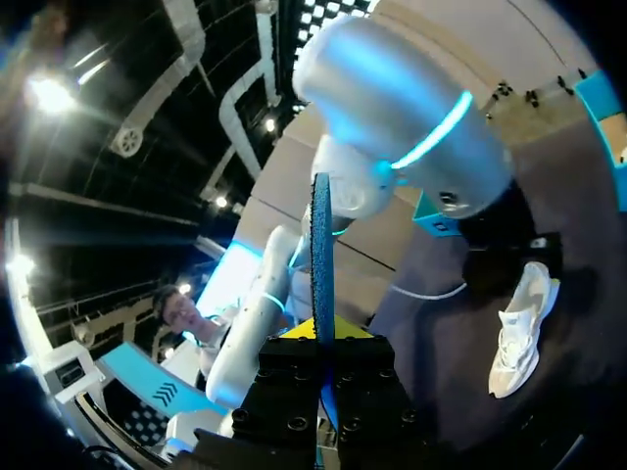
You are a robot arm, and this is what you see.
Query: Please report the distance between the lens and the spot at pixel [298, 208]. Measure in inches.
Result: 76.4 inches
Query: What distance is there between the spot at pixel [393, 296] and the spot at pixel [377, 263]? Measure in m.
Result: 1.185 meters
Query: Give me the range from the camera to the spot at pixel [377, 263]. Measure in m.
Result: 2.075 meters
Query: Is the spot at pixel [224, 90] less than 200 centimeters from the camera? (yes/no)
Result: no
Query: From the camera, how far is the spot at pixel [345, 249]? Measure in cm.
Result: 203.1 centimeters
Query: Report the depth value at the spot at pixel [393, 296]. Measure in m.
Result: 0.908 meters
